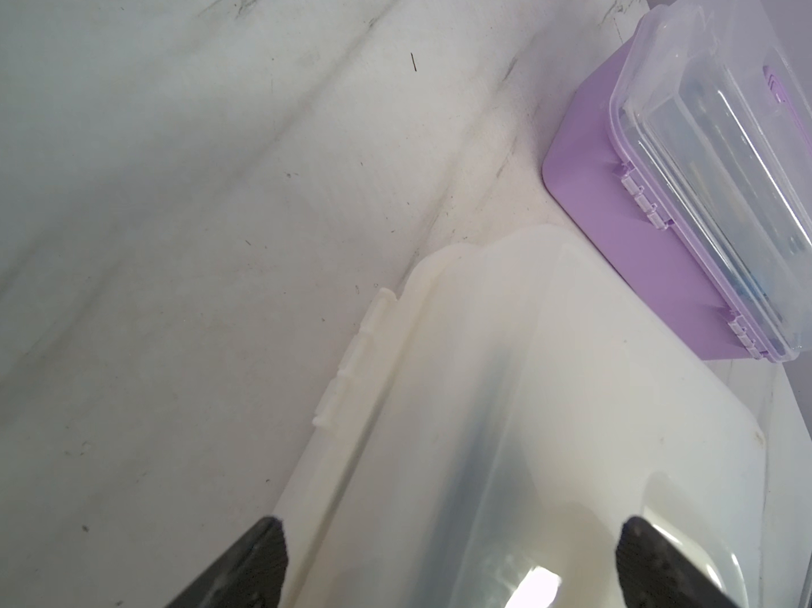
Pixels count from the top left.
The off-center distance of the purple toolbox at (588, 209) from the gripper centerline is 10.1 cm to the right.
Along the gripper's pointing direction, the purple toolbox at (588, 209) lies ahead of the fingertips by 23.8 cm.
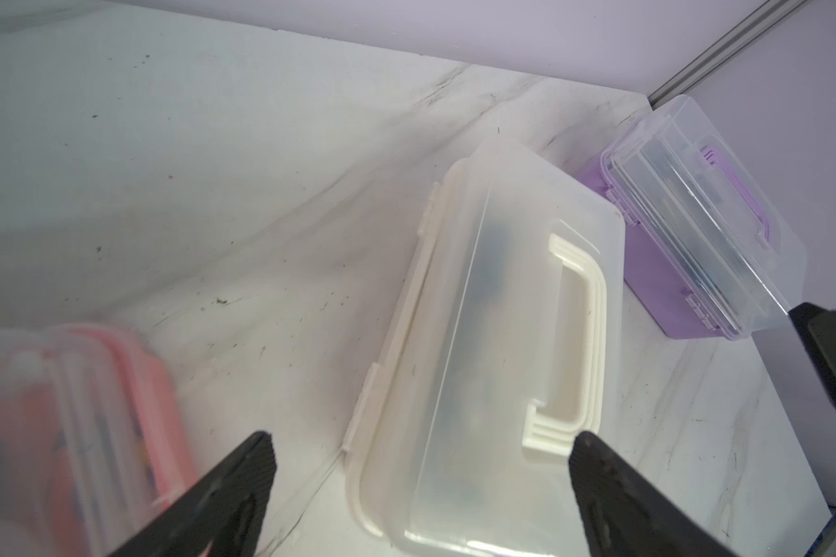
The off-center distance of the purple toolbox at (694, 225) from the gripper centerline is 30.7 cm to the right.
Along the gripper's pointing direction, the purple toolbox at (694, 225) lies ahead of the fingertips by 28.5 cm.
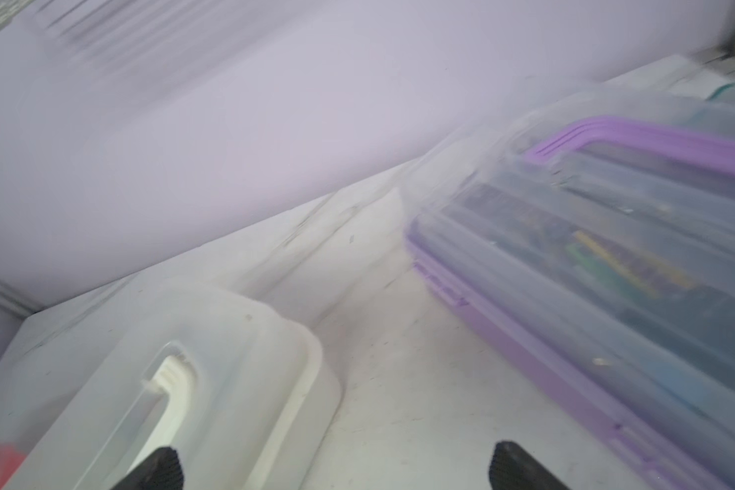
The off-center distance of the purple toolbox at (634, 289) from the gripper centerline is 13.5 cm to the right.
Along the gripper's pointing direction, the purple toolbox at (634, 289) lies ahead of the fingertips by 7.1 cm.
